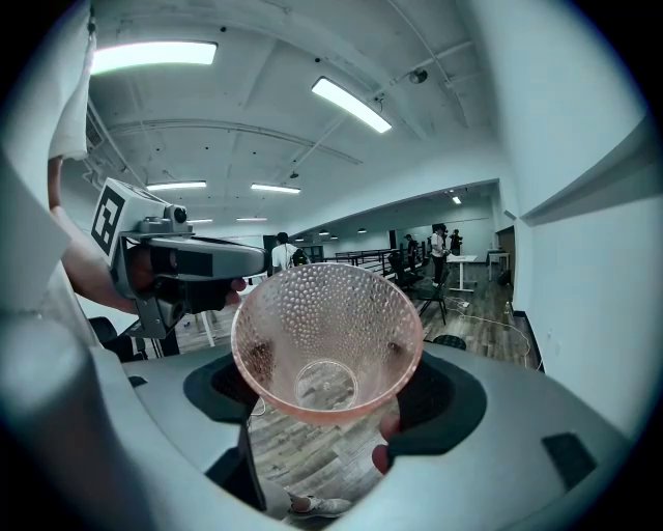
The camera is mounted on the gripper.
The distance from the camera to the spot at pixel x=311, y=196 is 5.49 m.
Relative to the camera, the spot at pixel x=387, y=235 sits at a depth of 5.31 m.
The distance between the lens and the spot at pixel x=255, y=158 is 3.30 m.
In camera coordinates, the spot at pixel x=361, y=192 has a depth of 3.89 m.
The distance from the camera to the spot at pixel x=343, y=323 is 0.09 m.
